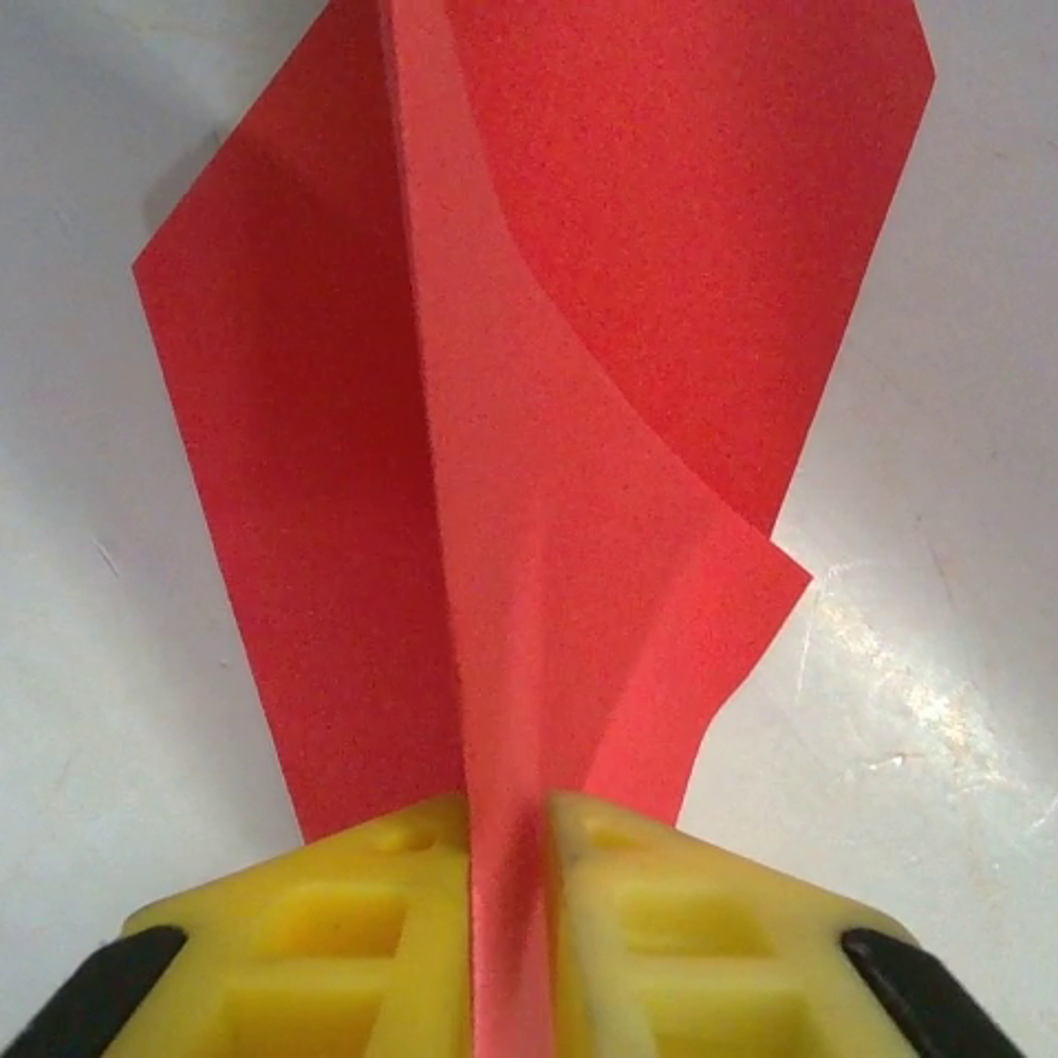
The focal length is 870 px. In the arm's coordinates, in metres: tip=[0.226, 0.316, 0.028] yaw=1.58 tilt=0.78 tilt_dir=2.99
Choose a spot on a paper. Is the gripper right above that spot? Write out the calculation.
Paper: pixel (499, 298)
Spot straight below the gripper: (515, 838)
Error right in the image: about 0.000 m
Error up in the image: about 0.075 m
Image right, in the arm's axes = (cos(yaw), sin(yaw)) = (cos(1.58), sin(1.58)) = (-0.009, 1.000)
Image up, in the arm's axes = (-sin(yaw), cos(yaw)) = (-1.000, -0.009)
Move = error right * image right + error up * image up = 0.000 * (-0.009, 1.000) + 0.075 * (-1.000, -0.009) = (-0.075, -0.001) m
Target = tip + move = (0.226, 0.316) + (-0.075, -0.001) = (0.151, 0.315) m
Length of the move = sqrt((-0.075)^2 + (-0.001)^2) = 0.075 m
Lined up (within 0.02 m)? 0.075 >= 0.02, so no
